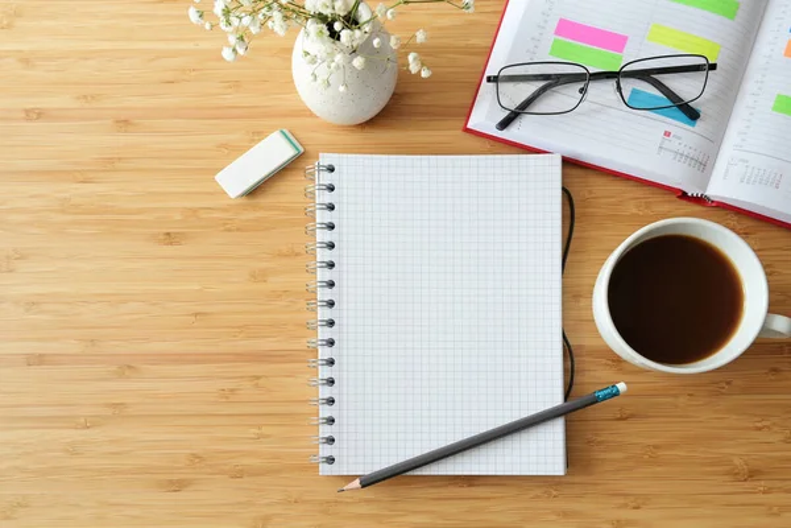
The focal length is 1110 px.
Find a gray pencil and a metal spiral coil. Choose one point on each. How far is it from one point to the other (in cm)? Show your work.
Gray pencil: at (485, 436), depth: about 69.2 cm
Metal spiral coil: at (318, 301), depth: about 70.5 cm
Gap in the image plane: about 13.4 cm
Depth gap = 70.5 - 69.2 = 1.3 cm
Total distance = sqrt(gap in the image plane^2 + depth gap^2) = sqrt(13.4^2 + 1.3^2) = 13.5 cm
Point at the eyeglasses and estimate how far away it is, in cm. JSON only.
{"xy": [576, 81], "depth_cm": 71.2}
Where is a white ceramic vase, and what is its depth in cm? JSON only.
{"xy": [355, 79], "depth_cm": 66.8}
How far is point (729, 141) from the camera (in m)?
0.709
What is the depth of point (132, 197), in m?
0.720
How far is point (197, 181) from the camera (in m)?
0.721
